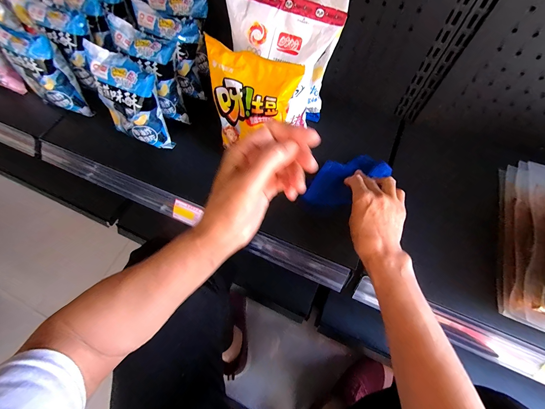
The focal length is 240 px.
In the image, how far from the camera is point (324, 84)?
471 millimetres

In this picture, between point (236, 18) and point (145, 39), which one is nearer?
point (236, 18)

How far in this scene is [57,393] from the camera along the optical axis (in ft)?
0.697

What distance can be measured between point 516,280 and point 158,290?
478 millimetres

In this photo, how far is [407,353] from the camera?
0.272m

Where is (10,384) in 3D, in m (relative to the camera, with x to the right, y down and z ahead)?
(-0.217, 0.149, 0.197)

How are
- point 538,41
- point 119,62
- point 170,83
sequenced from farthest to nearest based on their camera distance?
point 170,83 > point 119,62 > point 538,41

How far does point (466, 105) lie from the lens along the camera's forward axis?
16.35 inches

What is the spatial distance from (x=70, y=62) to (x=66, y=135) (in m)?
0.158

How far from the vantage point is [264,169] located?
20.6 cm

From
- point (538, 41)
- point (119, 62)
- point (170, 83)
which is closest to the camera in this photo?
point (538, 41)

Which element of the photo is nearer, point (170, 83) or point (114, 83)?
point (114, 83)

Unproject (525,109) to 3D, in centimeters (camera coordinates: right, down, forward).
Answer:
(40.9, -15.4, 38.4)

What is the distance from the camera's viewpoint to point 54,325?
0.264 meters

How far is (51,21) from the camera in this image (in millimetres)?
455

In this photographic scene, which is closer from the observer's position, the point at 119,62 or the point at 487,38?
the point at 487,38

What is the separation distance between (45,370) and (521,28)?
66.8 centimetres

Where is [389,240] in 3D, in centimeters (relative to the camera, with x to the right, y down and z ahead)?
(15.8, 4.8, 32.1)

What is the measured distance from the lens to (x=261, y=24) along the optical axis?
34.1cm

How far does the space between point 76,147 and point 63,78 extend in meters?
0.156

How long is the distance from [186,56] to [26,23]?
0.414 metres

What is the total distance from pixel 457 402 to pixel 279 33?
1.594 feet

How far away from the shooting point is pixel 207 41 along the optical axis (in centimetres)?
33.4
